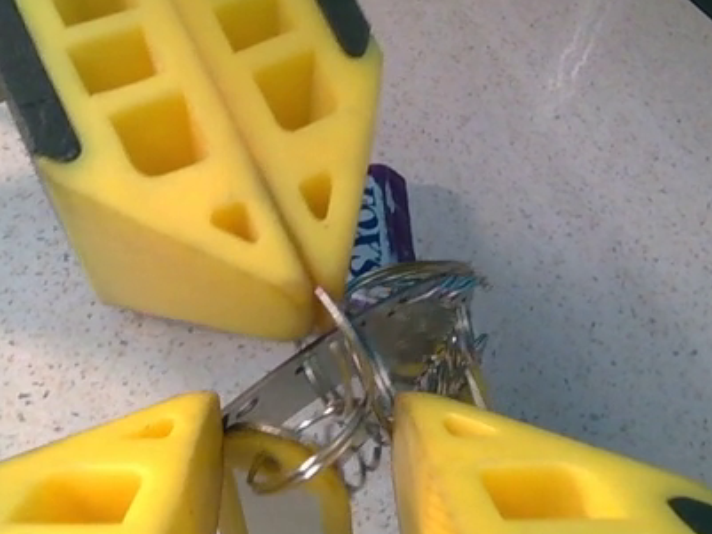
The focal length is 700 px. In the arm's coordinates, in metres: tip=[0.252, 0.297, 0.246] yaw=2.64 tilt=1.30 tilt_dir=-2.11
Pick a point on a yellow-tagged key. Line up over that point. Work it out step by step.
Yellow-tagged key: at (281, 513)
Spot straight below the gripper: (306, 433)
Offset right in the picture ≈ -0.002 m
Offset up in the picture ≈ -0.005 m
Picture right, in the arm's axes = (cos(yaw), sin(yaw)) = (cos(2.64), sin(2.64)) = (-0.877, 0.481)
Picture up, in the arm's axes = (-sin(yaw), cos(yaw)) = (-0.481, -0.877)
Move = offset right × picture right + offset up × picture up = -0.002 × (-0.877, 0.481) + (-0.005) × (-0.481, -0.877) = (0.004, 0.003) m
Target = tip + move = (0.252, 0.297) + (0.004, 0.003) = (0.256, 0.300) m
Length of the move = √(0.004² + 0.003²) = 0.005 m
Already lined up (within 0.02 m)? 0.005 < 0.02, so yes
